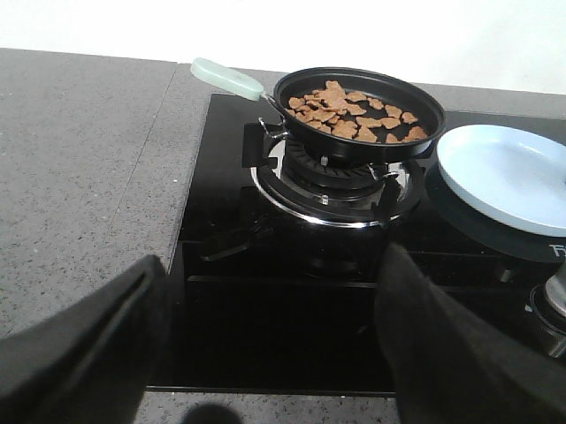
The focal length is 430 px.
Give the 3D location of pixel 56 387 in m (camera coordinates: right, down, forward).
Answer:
(-0.035, 0.030, 0.066)

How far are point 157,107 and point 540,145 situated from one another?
1.549ft

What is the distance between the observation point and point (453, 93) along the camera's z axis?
26.74 inches

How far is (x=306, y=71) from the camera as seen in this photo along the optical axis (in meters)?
0.46

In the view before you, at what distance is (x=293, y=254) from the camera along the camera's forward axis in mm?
370

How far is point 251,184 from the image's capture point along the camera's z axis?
0.44 m

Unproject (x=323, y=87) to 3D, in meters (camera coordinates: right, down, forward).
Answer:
(0.043, -0.115, 0.475)

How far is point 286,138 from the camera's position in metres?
0.45

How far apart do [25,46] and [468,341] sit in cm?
75.4

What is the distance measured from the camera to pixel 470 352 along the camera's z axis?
78 millimetres

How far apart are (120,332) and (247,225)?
0.31 metres

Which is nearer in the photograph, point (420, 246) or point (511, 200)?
point (420, 246)

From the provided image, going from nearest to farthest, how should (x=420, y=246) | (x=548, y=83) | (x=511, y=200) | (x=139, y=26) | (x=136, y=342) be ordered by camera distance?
(x=136, y=342) → (x=420, y=246) → (x=511, y=200) → (x=139, y=26) → (x=548, y=83)

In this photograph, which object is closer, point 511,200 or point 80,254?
point 80,254

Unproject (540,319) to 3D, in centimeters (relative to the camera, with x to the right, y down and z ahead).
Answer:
(19.9, 9.9, 33.9)

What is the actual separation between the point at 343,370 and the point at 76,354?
0.823ft

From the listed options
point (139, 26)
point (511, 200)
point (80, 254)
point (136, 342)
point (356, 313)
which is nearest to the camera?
point (136, 342)

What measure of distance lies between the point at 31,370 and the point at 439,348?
0.237 feet

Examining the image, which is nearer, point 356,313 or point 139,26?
point 356,313

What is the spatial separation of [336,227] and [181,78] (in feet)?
1.19

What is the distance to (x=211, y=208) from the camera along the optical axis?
0.41 metres

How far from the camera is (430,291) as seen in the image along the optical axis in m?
0.09

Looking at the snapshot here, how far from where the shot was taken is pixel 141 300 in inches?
3.74
